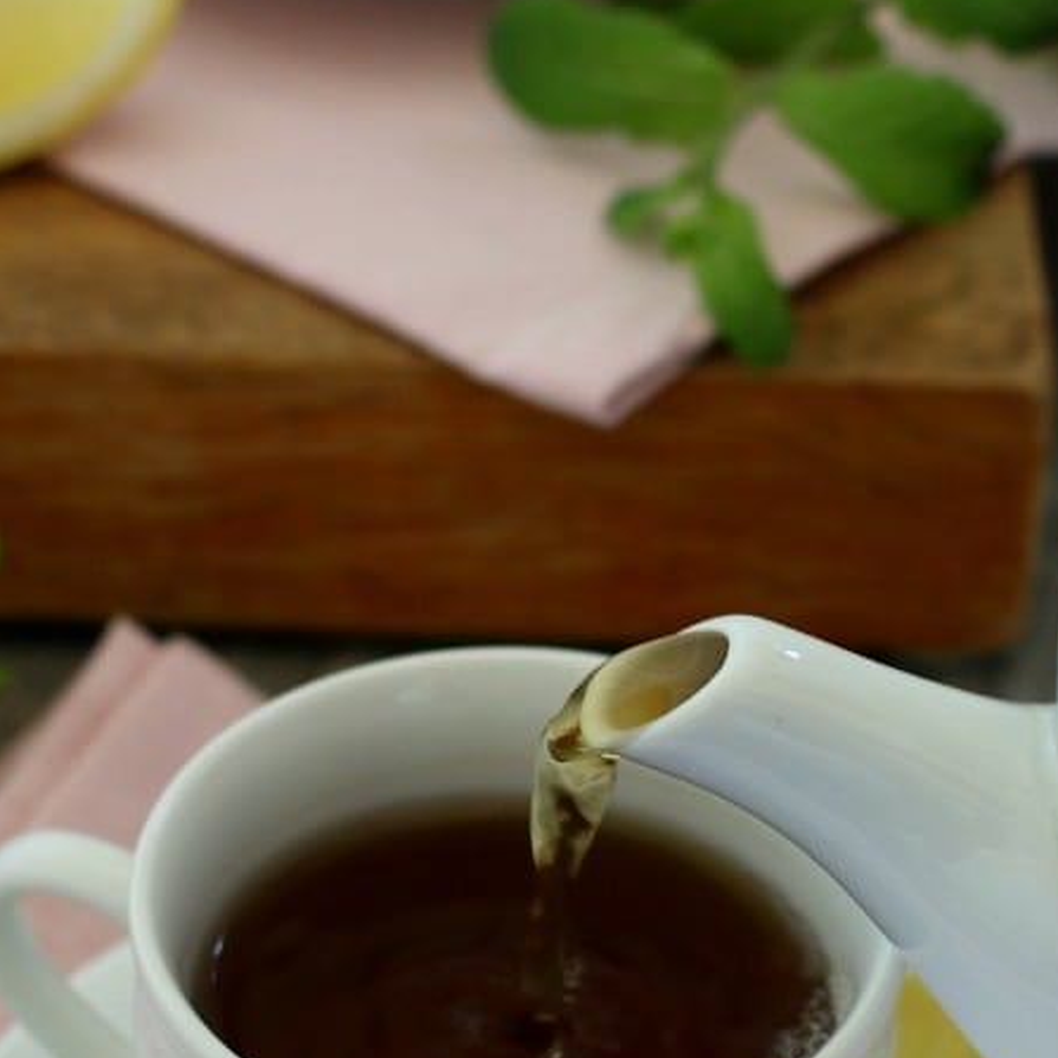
- the teapot spout depth from viewpoint (cm): 47.9
- the pouring stream of tea depth value (cm): 50.9
- pixel (495, 377)/pixel (493, 834) farther from lens: pixel (495, 377)
